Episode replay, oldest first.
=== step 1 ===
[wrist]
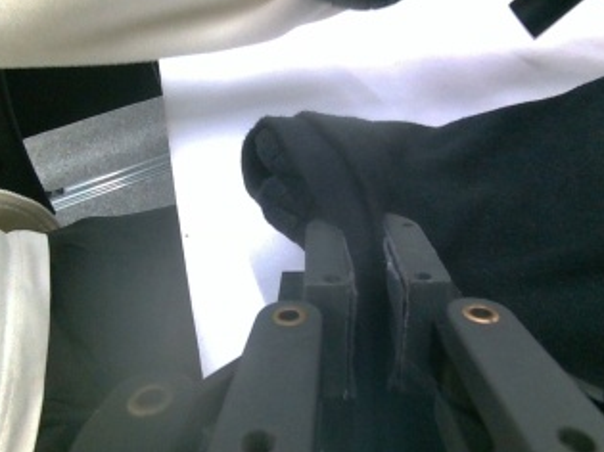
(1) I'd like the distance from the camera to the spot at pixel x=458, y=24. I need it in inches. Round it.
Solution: It's about 11in away.
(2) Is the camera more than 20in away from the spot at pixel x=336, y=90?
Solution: no
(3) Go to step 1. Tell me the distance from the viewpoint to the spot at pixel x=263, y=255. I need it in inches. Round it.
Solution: That's 7in.
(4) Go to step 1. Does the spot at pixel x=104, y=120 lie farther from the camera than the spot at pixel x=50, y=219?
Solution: yes
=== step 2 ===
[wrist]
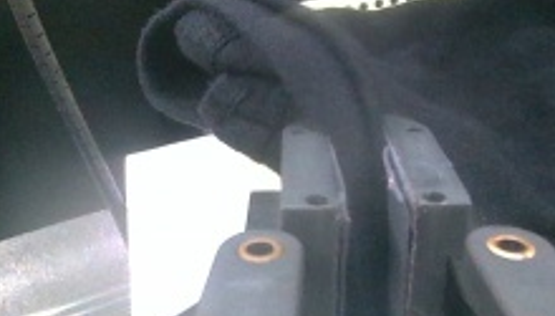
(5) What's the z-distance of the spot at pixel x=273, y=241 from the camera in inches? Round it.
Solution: 3in or so.
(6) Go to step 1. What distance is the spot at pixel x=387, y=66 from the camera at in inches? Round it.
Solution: It's about 10in away.
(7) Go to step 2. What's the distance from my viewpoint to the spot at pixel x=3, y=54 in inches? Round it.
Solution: I'd say 46in.
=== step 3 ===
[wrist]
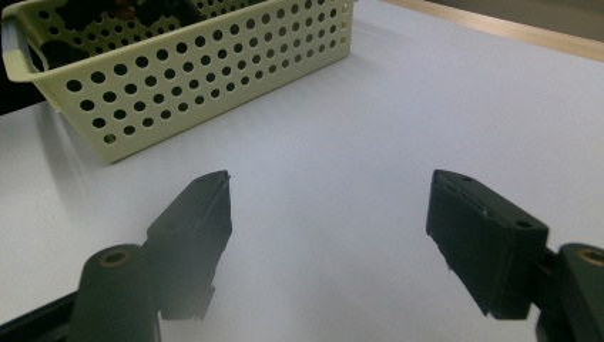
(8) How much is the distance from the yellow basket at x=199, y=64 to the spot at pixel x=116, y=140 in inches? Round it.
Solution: 3in
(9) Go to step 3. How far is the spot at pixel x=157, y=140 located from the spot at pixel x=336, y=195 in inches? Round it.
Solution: I get 6in.
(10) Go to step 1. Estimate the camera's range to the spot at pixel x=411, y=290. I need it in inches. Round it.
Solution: Its depth is about 3in.
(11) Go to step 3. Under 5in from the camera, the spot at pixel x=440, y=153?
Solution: no
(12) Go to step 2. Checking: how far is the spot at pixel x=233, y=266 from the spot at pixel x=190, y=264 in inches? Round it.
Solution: About 10in, straight-line.
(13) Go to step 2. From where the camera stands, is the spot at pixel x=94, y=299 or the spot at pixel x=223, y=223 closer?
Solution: The spot at pixel x=223, y=223 is nearer the lens.
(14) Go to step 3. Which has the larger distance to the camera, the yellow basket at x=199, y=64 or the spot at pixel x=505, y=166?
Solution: The yellow basket at x=199, y=64 sits farther back.
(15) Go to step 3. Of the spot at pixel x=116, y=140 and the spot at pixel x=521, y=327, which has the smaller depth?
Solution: I'd say the spot at pixel x=521, y=327.
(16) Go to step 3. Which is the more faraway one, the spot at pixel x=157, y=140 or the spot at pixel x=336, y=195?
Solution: It would be the spot at pixel x=157, y=140.
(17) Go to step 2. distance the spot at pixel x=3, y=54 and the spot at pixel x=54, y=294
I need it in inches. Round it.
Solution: Best guess: 24in.
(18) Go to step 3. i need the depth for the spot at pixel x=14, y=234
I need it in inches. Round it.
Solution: I'd estimate 8in.
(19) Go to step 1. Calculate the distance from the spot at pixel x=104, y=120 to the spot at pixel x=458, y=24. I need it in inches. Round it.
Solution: 65in
